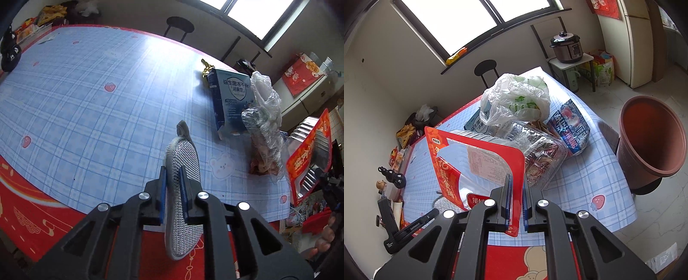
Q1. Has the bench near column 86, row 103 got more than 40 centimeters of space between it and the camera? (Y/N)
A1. N

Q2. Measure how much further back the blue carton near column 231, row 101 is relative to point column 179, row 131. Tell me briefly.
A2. 12.1 centimeters more distance.

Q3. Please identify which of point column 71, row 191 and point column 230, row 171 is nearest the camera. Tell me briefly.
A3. Point column 71, row 191, I think.

